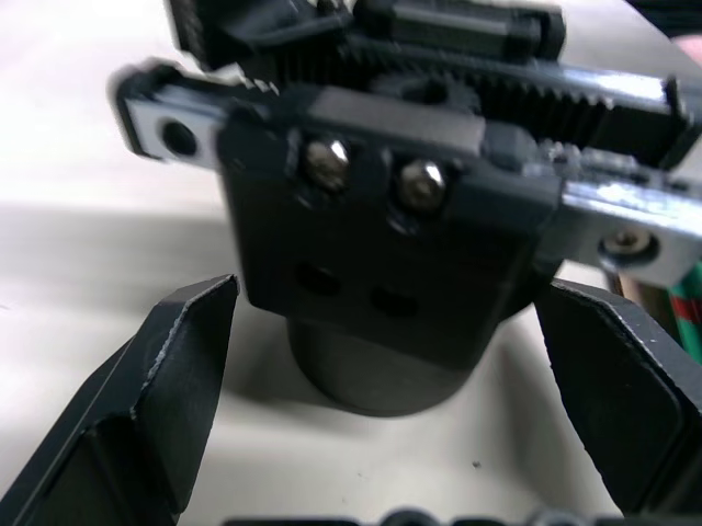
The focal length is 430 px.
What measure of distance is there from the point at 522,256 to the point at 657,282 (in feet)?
0.07

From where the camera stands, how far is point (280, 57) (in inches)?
2.74

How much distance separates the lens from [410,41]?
0.220 ft

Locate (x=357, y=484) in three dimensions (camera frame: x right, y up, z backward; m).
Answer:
(0.001, -0.044, -0.085)

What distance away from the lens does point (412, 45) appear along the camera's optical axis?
6.7cm

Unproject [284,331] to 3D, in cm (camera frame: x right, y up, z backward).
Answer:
(-1.6, -1.7, -10.6)

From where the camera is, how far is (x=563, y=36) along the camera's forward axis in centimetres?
6.9

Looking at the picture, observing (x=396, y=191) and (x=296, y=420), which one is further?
(x=296, y=420)

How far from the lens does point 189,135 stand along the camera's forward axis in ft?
0.22

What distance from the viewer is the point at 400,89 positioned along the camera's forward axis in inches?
2.53

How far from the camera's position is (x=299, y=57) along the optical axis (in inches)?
2.74

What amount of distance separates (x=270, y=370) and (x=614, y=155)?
0.263 feet

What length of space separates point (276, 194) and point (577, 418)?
0.07m

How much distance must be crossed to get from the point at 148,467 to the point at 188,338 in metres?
0.02

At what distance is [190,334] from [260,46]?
48mm

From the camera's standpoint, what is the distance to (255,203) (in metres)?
0.06

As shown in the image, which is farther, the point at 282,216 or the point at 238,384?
the point at 238,384

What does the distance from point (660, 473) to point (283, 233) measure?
0.06 meters

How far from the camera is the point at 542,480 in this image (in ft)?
0.28

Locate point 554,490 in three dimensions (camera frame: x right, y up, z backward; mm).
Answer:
(40, -45, -84)

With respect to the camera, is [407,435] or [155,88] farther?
[407,435]
